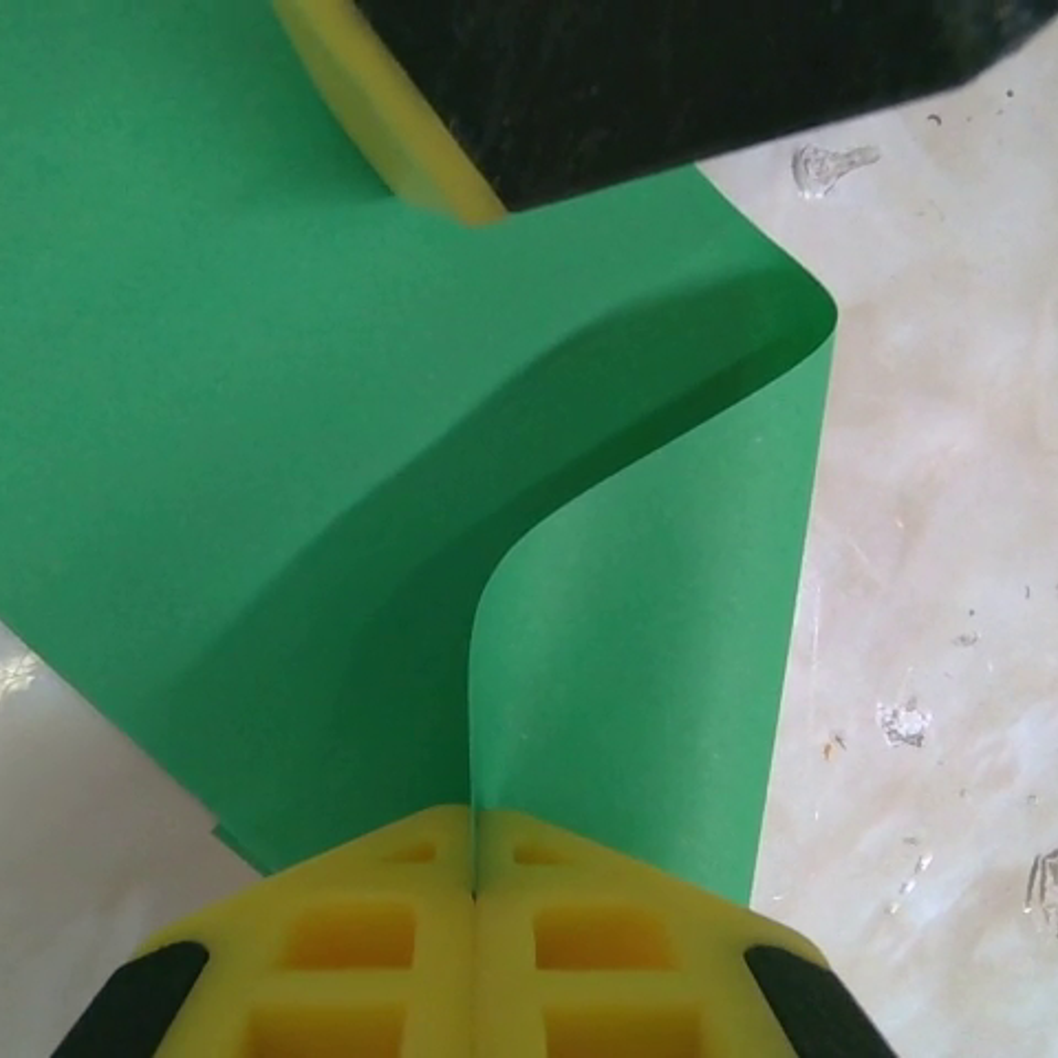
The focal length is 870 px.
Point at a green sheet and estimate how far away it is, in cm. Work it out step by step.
Position in the image: (228, 417)
Endpoints: (264, 867), (311, 90)
Apparent span = √((311 − 264)² + (867 − 90)²) = 778 px
True span ≈ 9.0 cm
Depth = focal length × true span ÷ apparent span = 870 × 9.0 ÷ 778 = 10.1 cm
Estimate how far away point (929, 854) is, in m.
0.126
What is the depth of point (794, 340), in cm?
11.6
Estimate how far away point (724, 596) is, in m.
0.109
